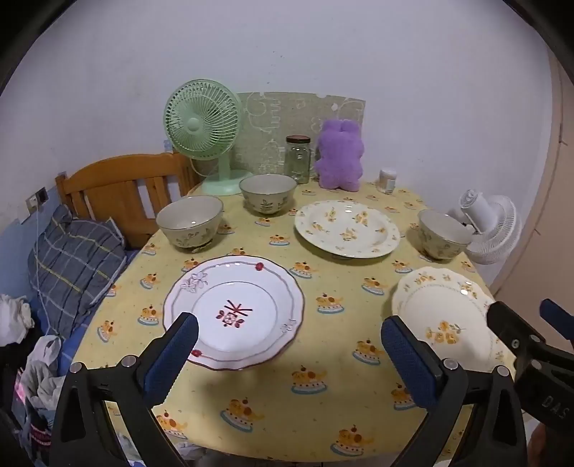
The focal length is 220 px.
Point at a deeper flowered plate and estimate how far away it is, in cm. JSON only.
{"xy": [346, 228], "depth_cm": 44.7}
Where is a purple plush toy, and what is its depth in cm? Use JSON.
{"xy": [340, 157], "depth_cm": 56.8}
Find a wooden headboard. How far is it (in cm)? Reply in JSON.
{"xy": [121, 190], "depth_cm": 72.2}
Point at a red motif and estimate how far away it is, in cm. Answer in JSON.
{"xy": [233, 310], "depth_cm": 27.7}
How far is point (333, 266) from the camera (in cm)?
35.9
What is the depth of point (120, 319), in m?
0.248
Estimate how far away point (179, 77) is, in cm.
49.1
